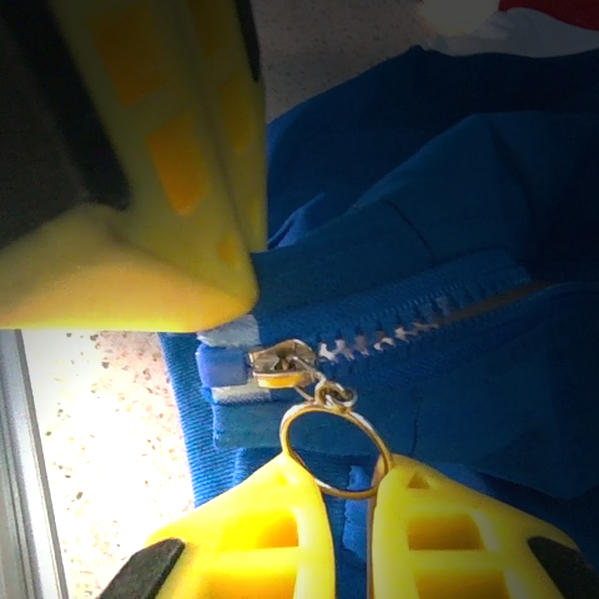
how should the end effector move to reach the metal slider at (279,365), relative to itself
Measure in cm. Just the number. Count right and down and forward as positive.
(-1.3, -2.6, 0.2)

